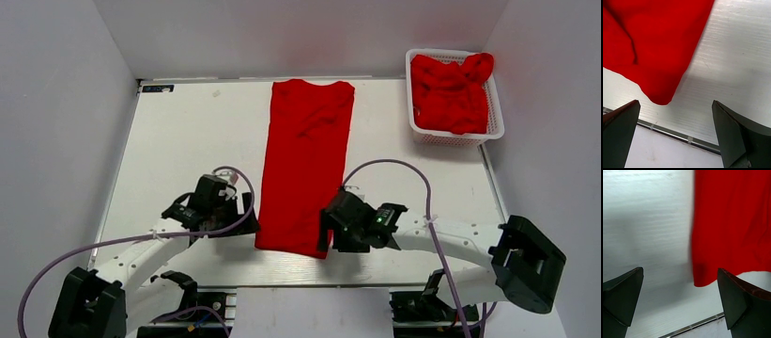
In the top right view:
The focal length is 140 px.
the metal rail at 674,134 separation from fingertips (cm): 9
